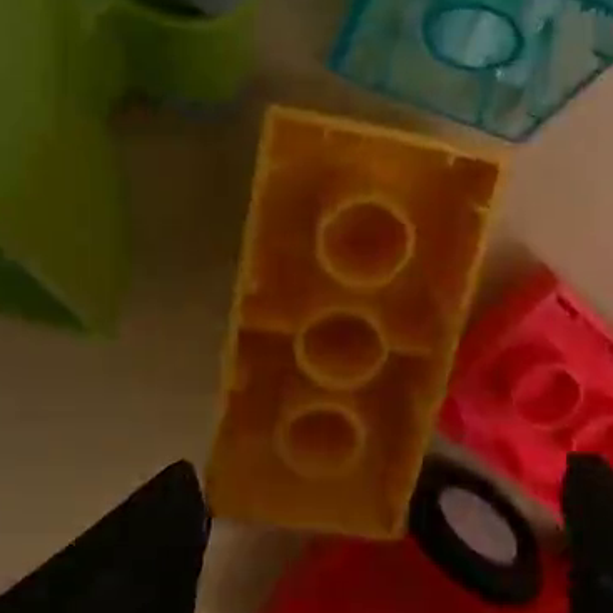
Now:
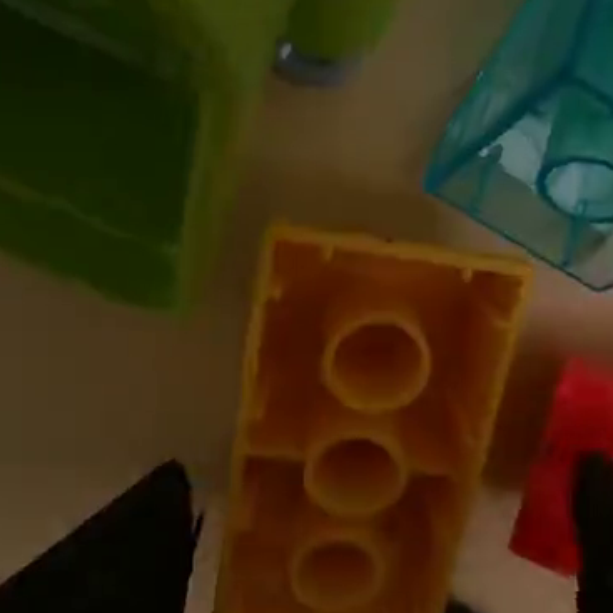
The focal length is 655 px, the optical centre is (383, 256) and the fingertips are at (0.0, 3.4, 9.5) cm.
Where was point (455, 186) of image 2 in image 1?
[353, 61]
